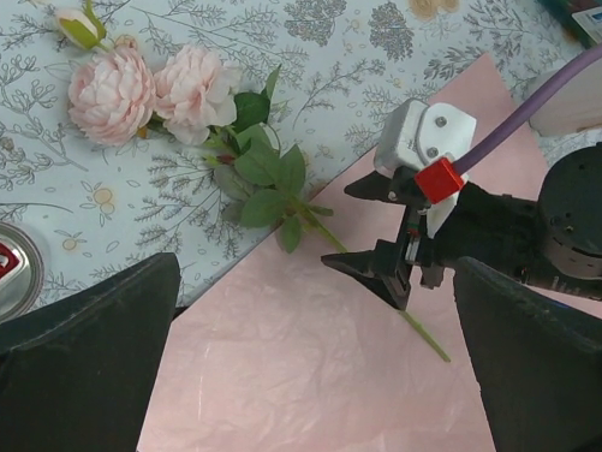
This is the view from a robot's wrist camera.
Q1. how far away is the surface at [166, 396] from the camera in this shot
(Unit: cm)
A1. Roughly 37.5 centimeters

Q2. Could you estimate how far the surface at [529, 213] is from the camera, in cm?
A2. Roughly 29.5 centimeters

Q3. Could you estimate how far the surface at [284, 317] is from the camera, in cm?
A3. Roughly 42.1 centimeters

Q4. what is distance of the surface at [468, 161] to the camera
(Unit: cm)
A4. Roughly 23.8 centimeters

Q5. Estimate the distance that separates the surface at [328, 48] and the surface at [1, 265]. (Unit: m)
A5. Roughly 0.340 meters

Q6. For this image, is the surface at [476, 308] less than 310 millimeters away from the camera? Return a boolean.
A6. True

